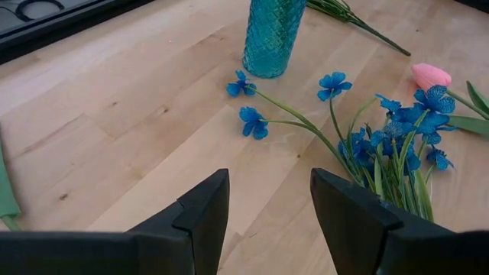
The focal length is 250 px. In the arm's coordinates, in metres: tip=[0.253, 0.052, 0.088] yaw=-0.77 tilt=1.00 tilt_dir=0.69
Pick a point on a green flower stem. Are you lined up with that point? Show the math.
Green flower stem: at (462, 100)
Where the gripper would land if lowered vertically: (238, 244)
Gap right in the picture ≈ 0.273 m
Gap up in the picture ≈ 0.173 m
Picture right, in the arm's axes = (cos(yaw), sin(yaw)) = (cos(-0.77), sin(-0.77)) = (0.718, -0.696)
Picture up, in the arm's axes = (-sin(yaw), cos(yaw)) = (0.696, 0.718)
Move = gap right · picture right + gap up · picture up = 0.273 · (0.718, -0.696) + 0.173 · (0.696, 0.718) = (0.316, -0.066) m
Target = tip + move = (0.253, 0.052) + (0.316, -0.066) = (0.569, -0.014) m
Length of the move = √(0.316² + (-0.066)²) = 0.323 m
Lined up (within 0.02 m)? 0.323 ≥ 0.02, so no
